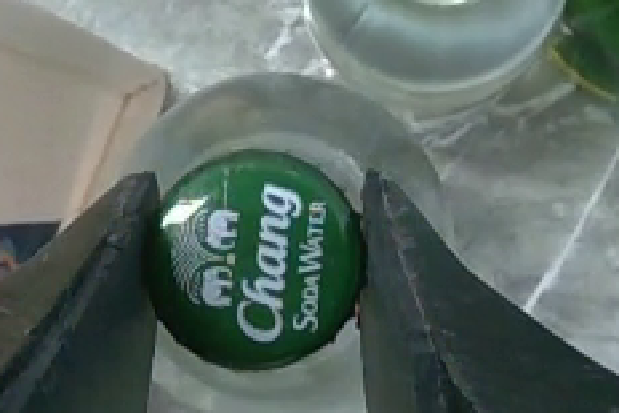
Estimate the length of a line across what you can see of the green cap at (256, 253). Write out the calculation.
Physical size ≈ 2.7 cm
Edge pixels: (256, 153), (256, 369)
Apparent size = 369 − 153 = 216 px
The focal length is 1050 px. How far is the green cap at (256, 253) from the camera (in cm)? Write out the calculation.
Depth = focal length × physical size ÷ apparent size = 1050 × 2.7 ÷ 216 = 13.1 cm
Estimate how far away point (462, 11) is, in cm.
22.4
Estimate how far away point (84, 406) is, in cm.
10.3
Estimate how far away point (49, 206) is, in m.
0.307
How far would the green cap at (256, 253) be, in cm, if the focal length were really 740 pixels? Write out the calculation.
Depth = focal length × physical size ÷ apparent size = 740 × 2.7 ÷ 216 = 9.3 cm
